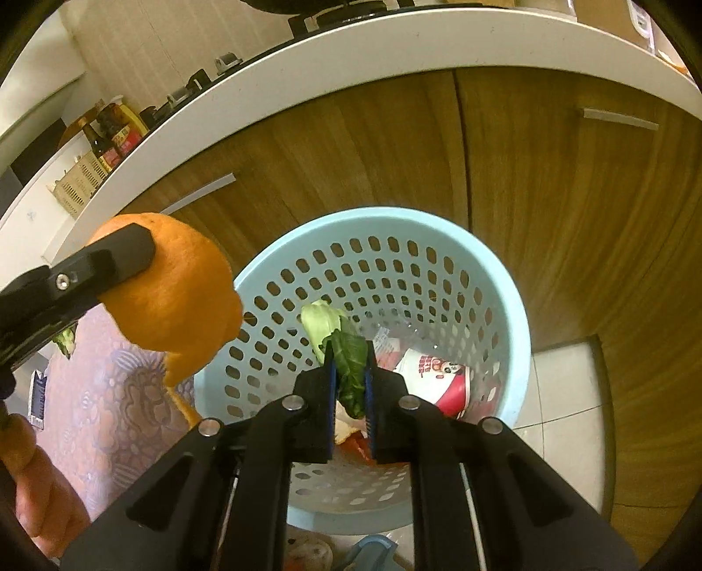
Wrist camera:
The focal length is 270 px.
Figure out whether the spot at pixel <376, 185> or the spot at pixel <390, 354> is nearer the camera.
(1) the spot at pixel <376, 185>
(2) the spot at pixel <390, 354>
(1)
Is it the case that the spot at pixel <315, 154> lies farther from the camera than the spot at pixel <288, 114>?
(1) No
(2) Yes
(2)
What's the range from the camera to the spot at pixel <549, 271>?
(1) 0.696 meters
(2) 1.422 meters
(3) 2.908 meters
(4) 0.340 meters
(4)
